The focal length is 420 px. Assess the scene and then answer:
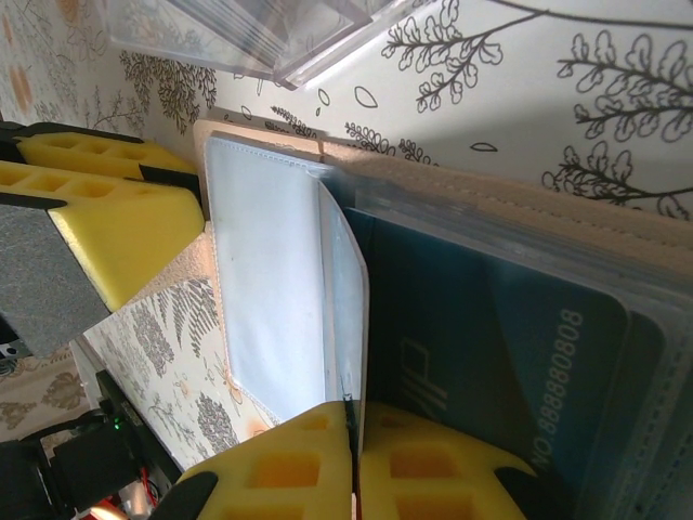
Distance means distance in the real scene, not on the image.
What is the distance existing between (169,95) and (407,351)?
13.2 cm

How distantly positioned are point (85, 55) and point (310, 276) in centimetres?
19.0

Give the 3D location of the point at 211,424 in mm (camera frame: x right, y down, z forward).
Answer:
(-77, 92, 235)

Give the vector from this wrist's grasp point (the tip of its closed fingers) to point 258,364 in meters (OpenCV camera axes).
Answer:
(-0.034, 0.002, 0.060)

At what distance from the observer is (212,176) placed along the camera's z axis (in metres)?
0.135

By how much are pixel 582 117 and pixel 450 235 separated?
0.085 feet

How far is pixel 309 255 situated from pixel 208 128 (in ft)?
0.207

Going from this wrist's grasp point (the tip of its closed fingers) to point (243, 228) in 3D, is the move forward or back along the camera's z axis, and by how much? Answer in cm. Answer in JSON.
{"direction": "forward", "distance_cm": 3.9}

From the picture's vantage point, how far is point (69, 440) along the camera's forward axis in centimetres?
37.2

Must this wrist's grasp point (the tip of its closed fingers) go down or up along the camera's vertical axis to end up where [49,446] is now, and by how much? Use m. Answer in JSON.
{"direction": "down", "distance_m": 0.133}

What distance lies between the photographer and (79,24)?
20.3 cm

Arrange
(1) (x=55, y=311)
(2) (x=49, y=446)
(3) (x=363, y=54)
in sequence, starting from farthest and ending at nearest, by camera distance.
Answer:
(2) (x=49, y=446)
(1) (x=55, y=311)
(3) (x=363, y=54)

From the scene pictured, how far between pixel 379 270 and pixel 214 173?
75mm

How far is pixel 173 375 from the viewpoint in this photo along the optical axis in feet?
0.868

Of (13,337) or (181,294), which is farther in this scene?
(181,294)

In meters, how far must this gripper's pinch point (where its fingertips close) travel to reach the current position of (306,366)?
0.037

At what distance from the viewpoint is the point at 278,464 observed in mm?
70

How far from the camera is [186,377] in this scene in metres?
0.244

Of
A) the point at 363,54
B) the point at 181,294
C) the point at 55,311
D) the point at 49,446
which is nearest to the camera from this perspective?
the point at 363,54

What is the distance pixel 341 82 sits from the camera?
9.3cm

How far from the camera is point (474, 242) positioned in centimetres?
6.9

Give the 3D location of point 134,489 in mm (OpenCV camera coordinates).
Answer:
(-217, 232, 422)

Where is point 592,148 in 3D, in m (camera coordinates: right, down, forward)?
(0.036, -0.016, 0.061)

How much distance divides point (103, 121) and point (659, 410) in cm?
25.4

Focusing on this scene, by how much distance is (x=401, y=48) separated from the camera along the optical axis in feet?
0.261

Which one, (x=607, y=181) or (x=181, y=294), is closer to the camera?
(x=607, y=181)

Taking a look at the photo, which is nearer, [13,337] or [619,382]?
[619,382]
